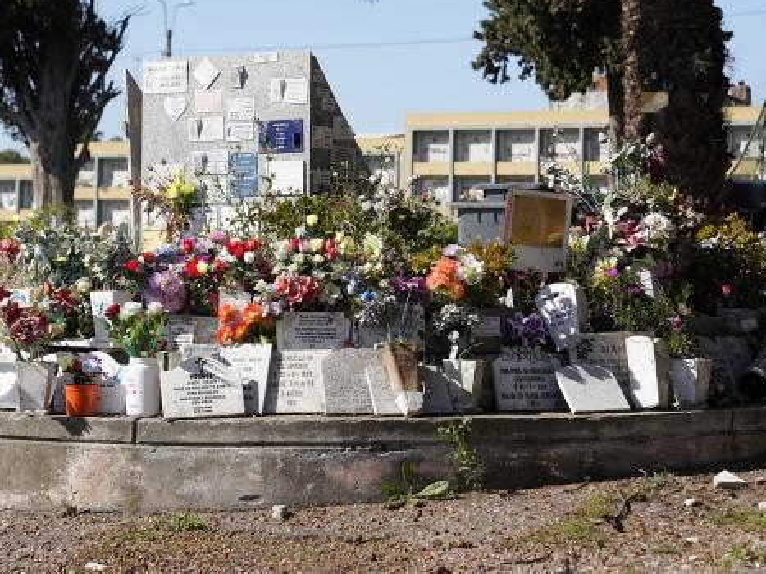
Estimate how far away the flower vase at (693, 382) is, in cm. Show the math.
Opposite edges: (691, 357), (691, 408)
True size: about 25.6 cm
Apparent size = 408 - 357 = 51 px
Focal length: about 1450 px
Depth = focal length * true size / apparent size = 1450 * 25.6 / 51 = 727.8 cm
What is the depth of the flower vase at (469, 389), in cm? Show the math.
Opposite edges: (466, 358), (466, 413)
True size: about 26.3 cm
Apparent size = 413 - 358 = 55 px
Depth = focal length * true size / apparent size = 1450 * 26.3 / 55 = 693.4 cm
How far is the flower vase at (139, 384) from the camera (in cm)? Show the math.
Opposite edges: (140, 357), (141, 418)
True size: about 29.3 cm
Apparent size = sqrt((141 - 140)^2 + (418 - 357)^2) = 61 px
Depth = focal length * true size / apparent size = 1450 * 29.3 / 61 = 696.5 cm
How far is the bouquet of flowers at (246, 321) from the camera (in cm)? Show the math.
Opposite edges: (216, 323), (275, 323)
True size: about 29.0 cm
Apparent size = 275 - 216 = 59 px
Depth = focal length * true size / apparent size = 1450 * 29.0 / 59 = 712.7 cm
